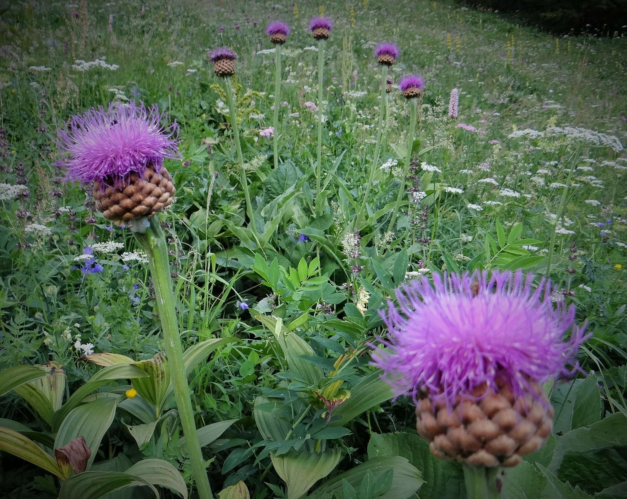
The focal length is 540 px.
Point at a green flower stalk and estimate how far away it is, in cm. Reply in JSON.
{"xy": [228, 71], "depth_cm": 105.8}
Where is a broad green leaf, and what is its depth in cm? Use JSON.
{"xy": [95, 386], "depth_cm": 69.6}
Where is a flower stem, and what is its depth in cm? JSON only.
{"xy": [239, 155], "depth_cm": 111.1}
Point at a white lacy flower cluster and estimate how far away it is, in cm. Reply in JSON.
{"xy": [93, 65], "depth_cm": 150.2}
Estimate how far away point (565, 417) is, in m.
0.710
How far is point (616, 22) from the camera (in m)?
1.320
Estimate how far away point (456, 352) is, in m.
0.473
